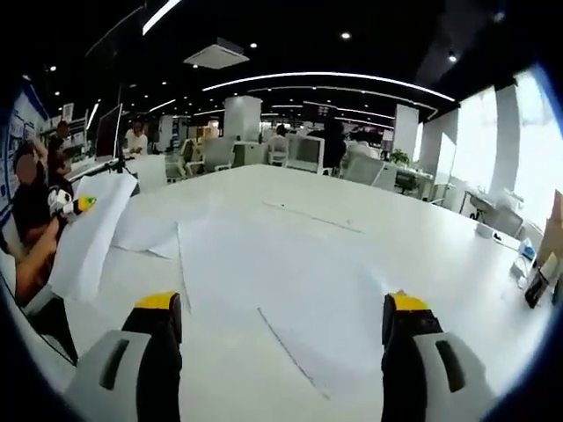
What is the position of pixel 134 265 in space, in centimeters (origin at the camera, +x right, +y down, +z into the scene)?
(-26.0, 9.2, 23.9)

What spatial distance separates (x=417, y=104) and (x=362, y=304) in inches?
227.30

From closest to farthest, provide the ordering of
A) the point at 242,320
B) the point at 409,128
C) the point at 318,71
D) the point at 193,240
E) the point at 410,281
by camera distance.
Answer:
the point at 242,320 < the point at 410,281 < the point at 193,240 < the point at 318,71 < the point at 409,128

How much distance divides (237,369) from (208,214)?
385 millimetres

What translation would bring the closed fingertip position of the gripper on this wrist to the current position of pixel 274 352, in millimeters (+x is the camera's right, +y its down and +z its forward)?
(-19, 94, 30)

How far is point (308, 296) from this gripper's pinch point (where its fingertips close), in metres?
0.131

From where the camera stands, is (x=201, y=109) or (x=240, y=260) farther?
(x=201, y=109)

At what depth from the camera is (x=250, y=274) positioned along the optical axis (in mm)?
274

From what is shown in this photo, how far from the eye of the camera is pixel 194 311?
0.633 ft

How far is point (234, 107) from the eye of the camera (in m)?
5.804

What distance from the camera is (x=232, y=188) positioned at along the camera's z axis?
2.204 feet

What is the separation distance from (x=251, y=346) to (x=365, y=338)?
136 millimetres

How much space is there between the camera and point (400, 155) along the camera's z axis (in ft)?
9.135

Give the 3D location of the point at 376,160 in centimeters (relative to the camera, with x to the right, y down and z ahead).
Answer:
(61.1, -34.6, 105.8)

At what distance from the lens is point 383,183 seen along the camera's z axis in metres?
2.725

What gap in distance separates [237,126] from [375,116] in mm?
4767

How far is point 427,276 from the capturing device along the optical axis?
0.270 meters

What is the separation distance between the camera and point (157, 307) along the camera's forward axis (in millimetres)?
68

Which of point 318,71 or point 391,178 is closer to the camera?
point 391,178

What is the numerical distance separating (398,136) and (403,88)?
150.5cm

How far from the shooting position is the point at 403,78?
2.399m

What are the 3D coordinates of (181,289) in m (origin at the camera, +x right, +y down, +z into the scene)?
(-0.144, 0.110, 0.223)

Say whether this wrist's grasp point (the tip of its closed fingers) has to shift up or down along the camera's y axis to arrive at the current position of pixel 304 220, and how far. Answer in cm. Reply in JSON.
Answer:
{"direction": "up", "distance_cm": 3.8}

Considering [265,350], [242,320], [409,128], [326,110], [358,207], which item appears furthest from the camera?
[409,128]

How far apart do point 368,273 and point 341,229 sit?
166 mm

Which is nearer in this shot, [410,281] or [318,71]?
[410,281]

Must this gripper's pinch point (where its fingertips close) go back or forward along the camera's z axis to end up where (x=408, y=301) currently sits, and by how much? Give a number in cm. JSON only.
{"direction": "back", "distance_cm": 5.2}
